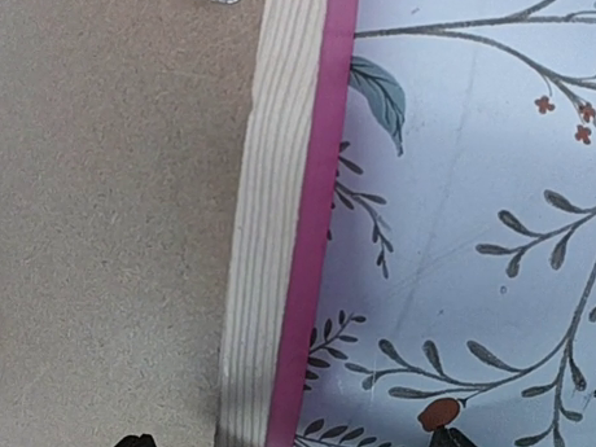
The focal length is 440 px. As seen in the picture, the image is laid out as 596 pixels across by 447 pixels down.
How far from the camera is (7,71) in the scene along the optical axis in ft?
0.511

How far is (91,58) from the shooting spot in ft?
0.436

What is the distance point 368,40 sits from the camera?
9.9 centimetres

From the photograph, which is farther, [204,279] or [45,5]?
[45,5]

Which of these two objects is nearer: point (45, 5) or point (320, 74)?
point (320, 74)

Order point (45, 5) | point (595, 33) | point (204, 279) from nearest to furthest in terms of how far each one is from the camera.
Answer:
point (595, 33) → point (204, 279) → point (45, 5)

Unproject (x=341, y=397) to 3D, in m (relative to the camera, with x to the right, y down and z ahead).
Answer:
(0.011, 0.044, 0.105)

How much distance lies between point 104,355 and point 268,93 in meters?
0.100

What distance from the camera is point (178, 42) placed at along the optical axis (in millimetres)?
119

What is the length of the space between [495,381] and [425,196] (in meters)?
0.046

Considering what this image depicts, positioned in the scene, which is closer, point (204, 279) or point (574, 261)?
point (574, 261)

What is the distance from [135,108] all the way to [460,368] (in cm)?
11.5

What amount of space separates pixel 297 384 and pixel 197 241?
0.046 metres

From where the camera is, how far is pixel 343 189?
0.103 metres

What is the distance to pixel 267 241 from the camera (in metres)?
0.105

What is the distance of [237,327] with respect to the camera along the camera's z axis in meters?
0.109

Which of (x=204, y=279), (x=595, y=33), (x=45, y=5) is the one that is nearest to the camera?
(x=595, y=33)

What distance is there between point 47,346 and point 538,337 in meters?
0.164

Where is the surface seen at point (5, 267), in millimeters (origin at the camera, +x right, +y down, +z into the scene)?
(-123, 18, 158)

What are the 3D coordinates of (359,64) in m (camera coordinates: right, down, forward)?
(0.015, -0.038, 0.100)

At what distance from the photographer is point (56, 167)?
0.141 metres

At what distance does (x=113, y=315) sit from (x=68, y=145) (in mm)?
61

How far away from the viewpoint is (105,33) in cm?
13.0
